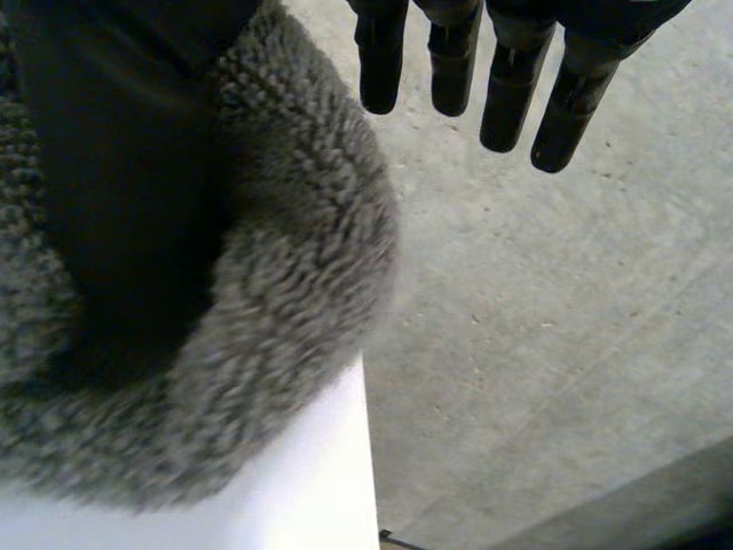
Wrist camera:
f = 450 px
**Question:** Judging from the image, how far is the spot at pixel 541,460 from the concrete floor located at 550,345 in inches? Format: JSON
**Answer:** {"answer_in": 11.1}

**Question:** Give me the depth of the concrete floor located at 550,345. Report lengths in inches. Format: JSON
**Answer:** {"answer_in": 27.4}

**Question:** Looking at this photo, what's the depth of the spot at pixel 481,466 in inches? Format: JSON
**Answer:** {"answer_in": 33.1}

**Question:** I'd like the distance from the camera to the spot at pixel 455,477. Report lengths in inches. Format: JSON
**Answer:** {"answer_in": 33.5}

**Question:** Depth-wise, the spot at pixel 466,132 or the spot at pixel 565,512: which comes first? Format: JSON
**Answer:** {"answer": "spot at pixel 466,132"}

**Question:** Compute the depth of the spot at pixel 483,525 in camera coordinates. Report lengths in inches. Format: JSON
**Answer:** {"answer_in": 37.1}

